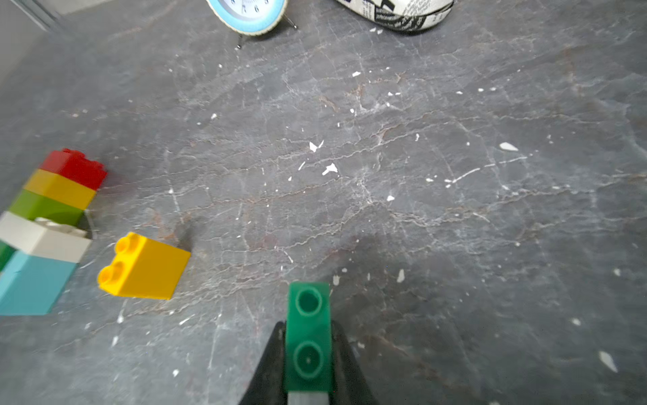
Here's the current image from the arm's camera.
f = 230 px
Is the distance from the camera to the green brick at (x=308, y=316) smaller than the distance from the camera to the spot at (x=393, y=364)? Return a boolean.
True
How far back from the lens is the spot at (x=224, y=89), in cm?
About 22.9 cm.
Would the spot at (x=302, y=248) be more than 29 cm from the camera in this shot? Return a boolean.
False
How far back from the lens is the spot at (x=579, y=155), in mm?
About 130 mm.
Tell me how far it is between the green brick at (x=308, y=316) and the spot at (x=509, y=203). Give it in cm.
About 13.2 cm.
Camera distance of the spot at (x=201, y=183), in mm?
About 188 mm.
